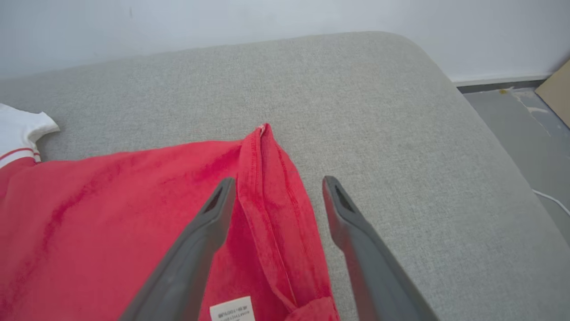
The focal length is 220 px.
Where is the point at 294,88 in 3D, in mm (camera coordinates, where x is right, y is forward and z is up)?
(11, 276, 111)

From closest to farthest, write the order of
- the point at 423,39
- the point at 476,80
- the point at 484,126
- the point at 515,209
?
the point at 515,209
the point at 484,126
the point at 423,39
the point at 476,80

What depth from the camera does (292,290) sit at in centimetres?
15.9

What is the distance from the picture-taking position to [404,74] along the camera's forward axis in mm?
304

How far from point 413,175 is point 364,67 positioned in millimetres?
176

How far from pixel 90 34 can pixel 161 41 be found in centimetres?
13.5

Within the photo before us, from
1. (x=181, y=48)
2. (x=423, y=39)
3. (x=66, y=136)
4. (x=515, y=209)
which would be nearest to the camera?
(x=515, y=209)

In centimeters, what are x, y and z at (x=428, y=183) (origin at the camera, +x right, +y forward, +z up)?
(14.4, 21.7, -0.8)

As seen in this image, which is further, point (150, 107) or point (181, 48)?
point (181, 48)

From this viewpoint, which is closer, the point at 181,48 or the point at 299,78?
the point at 299,78

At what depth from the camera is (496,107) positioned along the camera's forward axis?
75.1cm

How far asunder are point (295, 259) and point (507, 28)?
869 mm

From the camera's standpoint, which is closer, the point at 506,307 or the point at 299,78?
the point at 506,307

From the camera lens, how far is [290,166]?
210mm

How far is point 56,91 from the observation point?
0.906 ft

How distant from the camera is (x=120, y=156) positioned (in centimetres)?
21.1

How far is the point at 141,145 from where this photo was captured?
229 millimetres

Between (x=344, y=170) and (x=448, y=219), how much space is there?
0.107 metres

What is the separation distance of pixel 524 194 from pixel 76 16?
2.462 ft

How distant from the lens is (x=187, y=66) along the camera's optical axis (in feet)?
0.989

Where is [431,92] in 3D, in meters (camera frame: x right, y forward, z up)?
(0.197, 0.289, 0.112)

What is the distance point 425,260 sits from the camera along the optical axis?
0.184m

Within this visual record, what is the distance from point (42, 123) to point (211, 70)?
20.6cm
